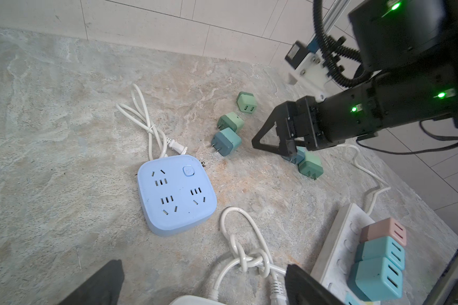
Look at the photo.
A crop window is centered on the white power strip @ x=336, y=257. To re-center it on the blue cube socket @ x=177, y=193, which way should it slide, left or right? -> left
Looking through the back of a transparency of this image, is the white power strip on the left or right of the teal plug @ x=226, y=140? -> left
